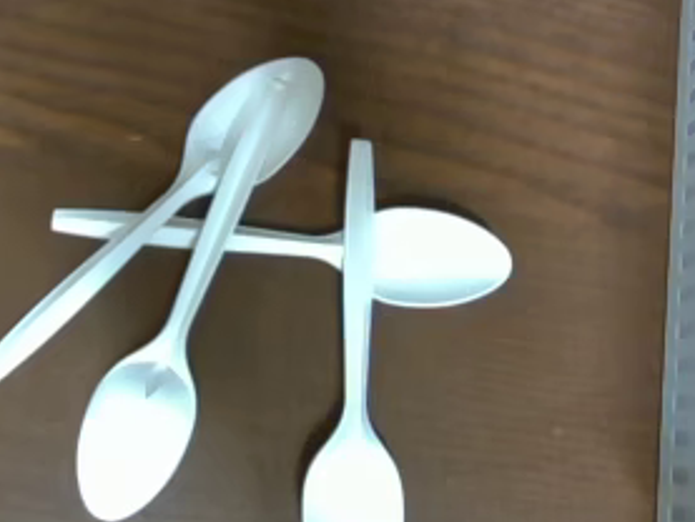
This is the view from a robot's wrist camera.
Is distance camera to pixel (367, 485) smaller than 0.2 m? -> No
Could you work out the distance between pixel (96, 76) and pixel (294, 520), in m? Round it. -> 0.18 m
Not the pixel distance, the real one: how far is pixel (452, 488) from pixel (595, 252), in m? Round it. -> 0.11 m
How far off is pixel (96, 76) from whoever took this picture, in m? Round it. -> 0.31 m
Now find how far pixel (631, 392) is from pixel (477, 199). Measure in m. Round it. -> 0.09 m
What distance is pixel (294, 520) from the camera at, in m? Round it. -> 0.29 m
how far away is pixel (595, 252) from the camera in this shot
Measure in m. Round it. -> 0.33 m
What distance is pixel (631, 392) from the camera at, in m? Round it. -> 0.32 m
